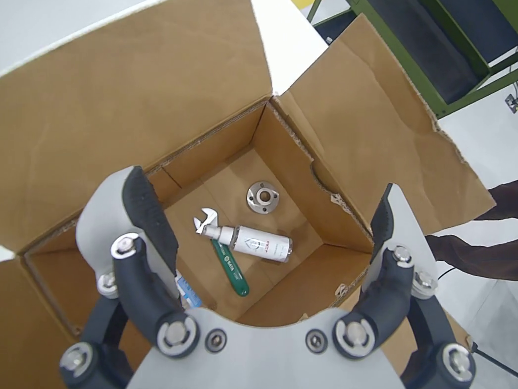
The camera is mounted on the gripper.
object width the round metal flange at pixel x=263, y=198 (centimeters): 4.7
